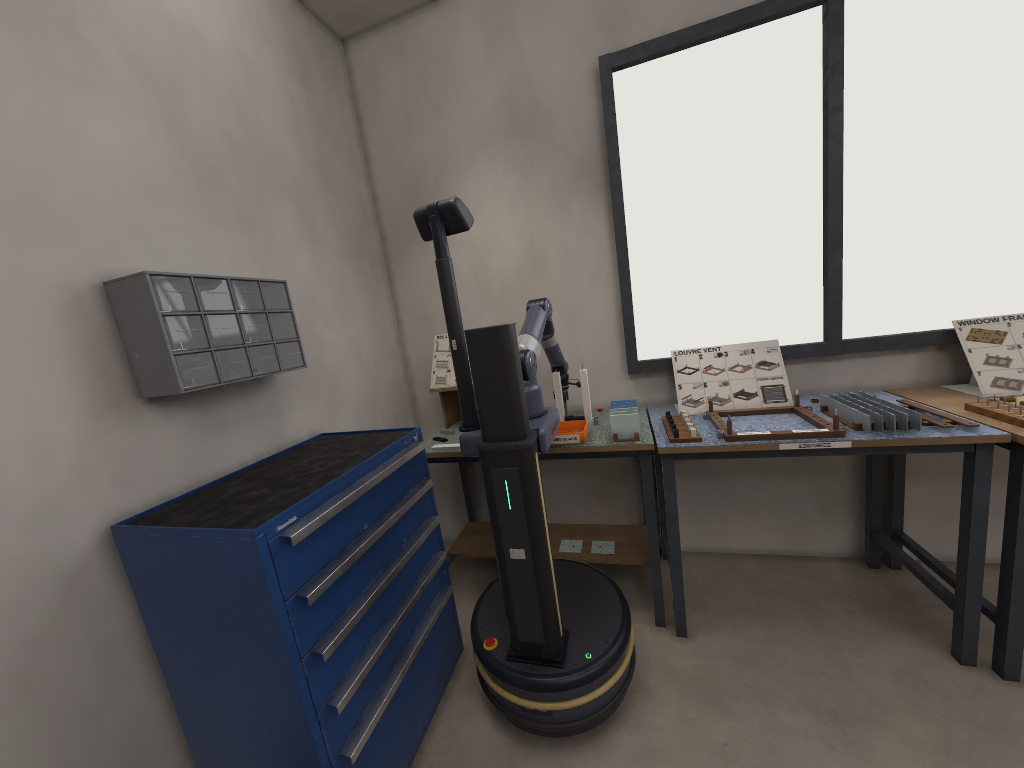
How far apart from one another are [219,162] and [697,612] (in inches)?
96.53

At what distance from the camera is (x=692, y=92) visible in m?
1.531

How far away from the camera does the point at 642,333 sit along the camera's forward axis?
1.773 metres

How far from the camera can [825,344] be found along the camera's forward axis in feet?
5.098

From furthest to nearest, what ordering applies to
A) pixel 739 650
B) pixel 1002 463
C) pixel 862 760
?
pixel 1002 463 → pixel 739 650 → pixel 862 760

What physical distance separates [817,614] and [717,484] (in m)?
0.584

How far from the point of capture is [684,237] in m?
1.645

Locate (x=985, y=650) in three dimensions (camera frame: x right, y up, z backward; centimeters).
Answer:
(158.6, -89.3, -125.1)

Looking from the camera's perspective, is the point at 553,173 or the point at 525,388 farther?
the point at 553,173

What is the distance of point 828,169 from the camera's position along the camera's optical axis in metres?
1.434

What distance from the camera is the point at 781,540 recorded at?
1806 millimetres

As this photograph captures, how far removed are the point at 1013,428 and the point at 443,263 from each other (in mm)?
1714

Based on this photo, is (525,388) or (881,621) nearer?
(525,388)

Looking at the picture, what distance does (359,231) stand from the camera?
188.6cm

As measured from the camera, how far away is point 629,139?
1625 mm

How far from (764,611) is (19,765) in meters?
2.161

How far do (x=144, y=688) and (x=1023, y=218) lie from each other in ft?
10.179

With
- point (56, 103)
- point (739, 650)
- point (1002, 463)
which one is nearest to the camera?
point (56, 103)

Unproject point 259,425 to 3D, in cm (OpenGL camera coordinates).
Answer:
(-86.9, -14.3, -128.5)

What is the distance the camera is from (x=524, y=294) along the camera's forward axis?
1.899m

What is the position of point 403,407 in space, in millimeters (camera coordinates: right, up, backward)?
(-614, -133, -2114)

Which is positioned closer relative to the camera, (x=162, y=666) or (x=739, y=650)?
(x=162, y=666)

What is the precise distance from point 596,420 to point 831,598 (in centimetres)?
119.3
